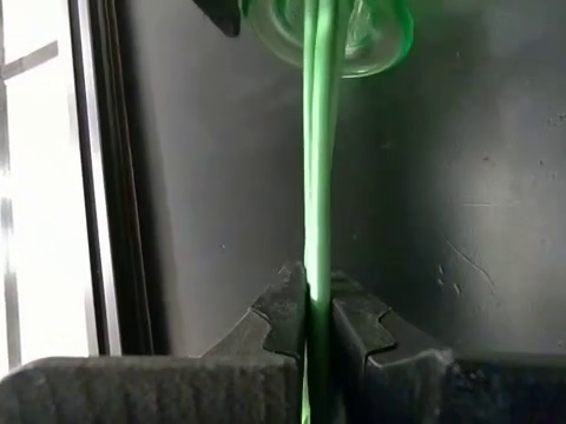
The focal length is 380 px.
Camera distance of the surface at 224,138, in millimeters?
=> Roughly 176 millimeters.
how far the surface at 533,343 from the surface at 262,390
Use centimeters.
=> My estimate is 13.0 centimeters.
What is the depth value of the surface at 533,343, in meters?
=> The depth is 0.128 meters.
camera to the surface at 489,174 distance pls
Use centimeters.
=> That's 13.7 centimeters.
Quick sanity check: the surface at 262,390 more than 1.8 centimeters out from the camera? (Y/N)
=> Y
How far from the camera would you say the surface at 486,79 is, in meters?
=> Roughly 0.140 meters.
